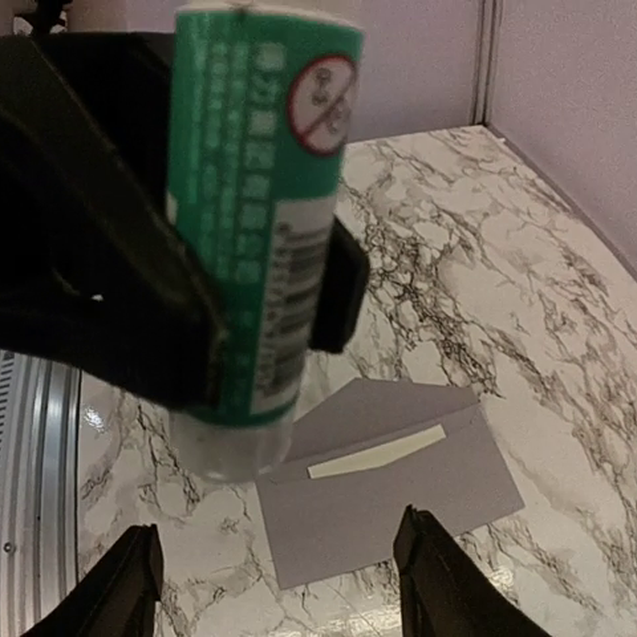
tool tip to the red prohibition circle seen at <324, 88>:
0.09 m
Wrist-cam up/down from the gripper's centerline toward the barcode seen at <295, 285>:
up
